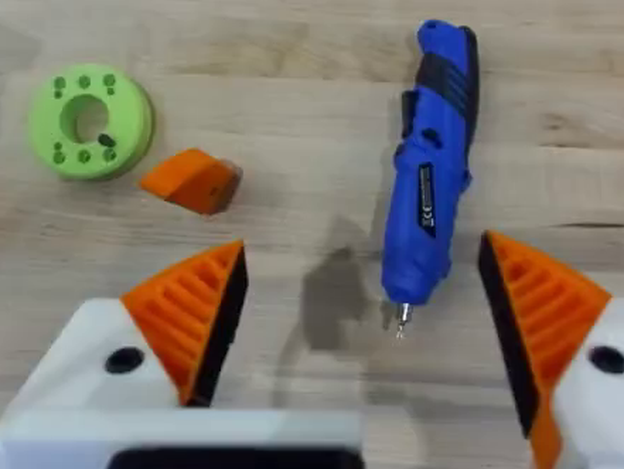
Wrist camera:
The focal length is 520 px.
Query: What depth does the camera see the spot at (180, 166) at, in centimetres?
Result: 33.6
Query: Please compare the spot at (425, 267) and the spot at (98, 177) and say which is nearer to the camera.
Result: spot at (425, 267)
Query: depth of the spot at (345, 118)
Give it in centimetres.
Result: 39.9
